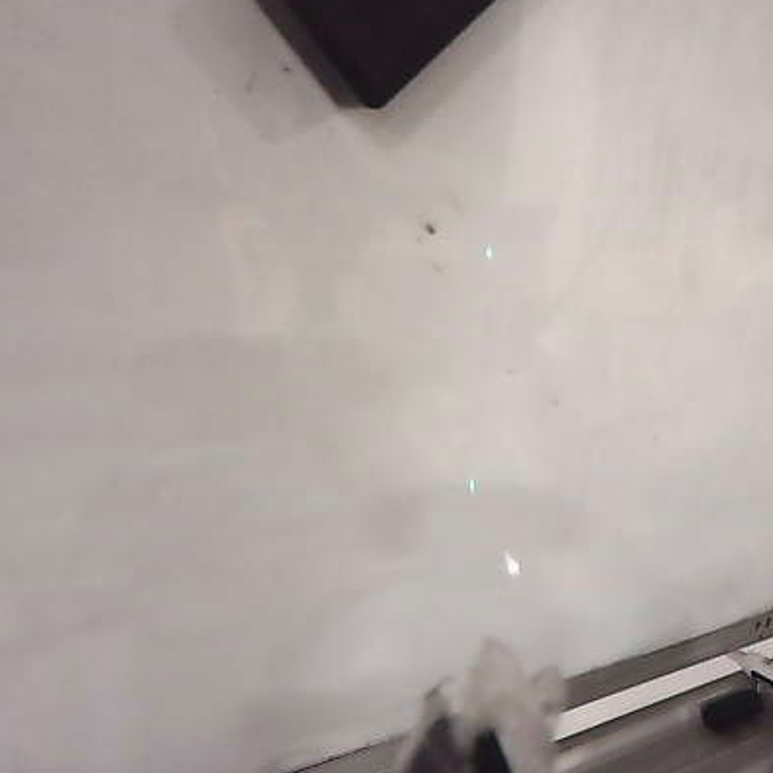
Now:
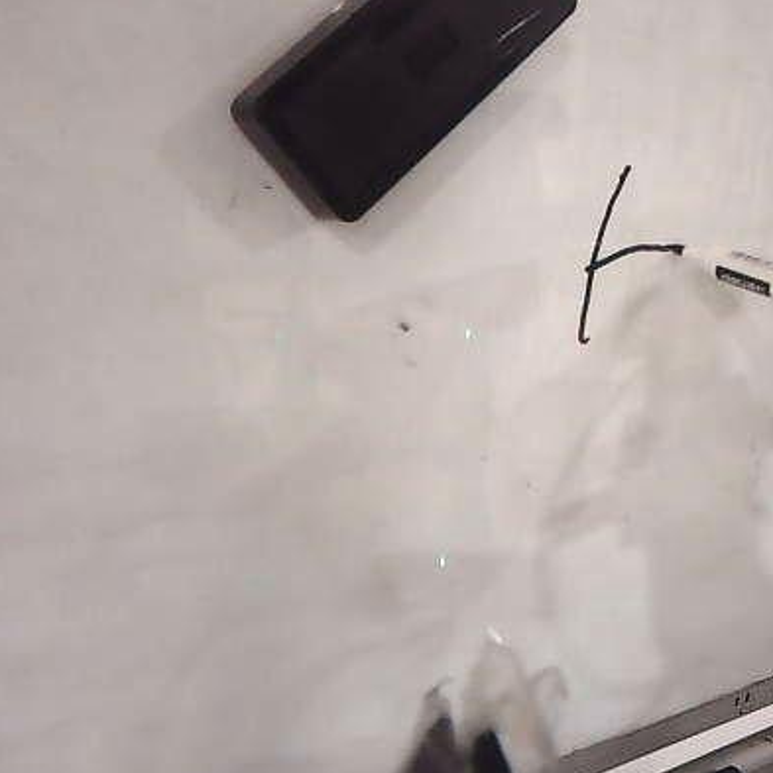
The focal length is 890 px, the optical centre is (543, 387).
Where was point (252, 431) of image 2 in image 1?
[272, 334]
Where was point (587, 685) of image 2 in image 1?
[608, 605]
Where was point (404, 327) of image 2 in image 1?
[430, 229]
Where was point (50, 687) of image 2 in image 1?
[67, 589]
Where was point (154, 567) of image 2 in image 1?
[172, 471]
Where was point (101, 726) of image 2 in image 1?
[120, 630]
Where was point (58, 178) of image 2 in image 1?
[64, 51]
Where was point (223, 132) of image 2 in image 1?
[239, 6]
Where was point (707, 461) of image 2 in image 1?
[738, 382]
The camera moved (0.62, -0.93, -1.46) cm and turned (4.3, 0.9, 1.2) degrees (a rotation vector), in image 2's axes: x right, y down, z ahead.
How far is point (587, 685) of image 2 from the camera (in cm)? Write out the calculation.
In image 1: (608, 605)
Lens distortion: small
With the camera's turn undone = (608, 605) rotated by (-4.3, -0.9, -1.2) degrees = (601, 676)
Shift in x = 601 - 587 = 14 px
Pixels from centre = 601 - 543 = 58 px
Depth = (focal length × move right - pixels from centre × move ahead) / shift = (890 × 0.62 - 58 × (-1.46)) / 14 = (551.8 - (-84.68)) / 14 = 636.48 / 14 = 45.5 cm
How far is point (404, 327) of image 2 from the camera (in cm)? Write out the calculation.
In image 1: (430, 229)
Lens distortion: small
With the camera's turn undone = (430, 229) rotated by (-4.3, -0.9, -1.2) degrees = (414, 299)
Shift in y = 299 - 327 = -28 px
Pixels from centre = 299 - 387 = -88 px
Depth = (focal length × move down - pixels from centre × move ahead) / shift = (890 × (-0.93) - (-88) × (-1.46)) / (-28) = (-827.7 - 128.48) / (-28) = -956.18 / (-28) = 34.1 cm
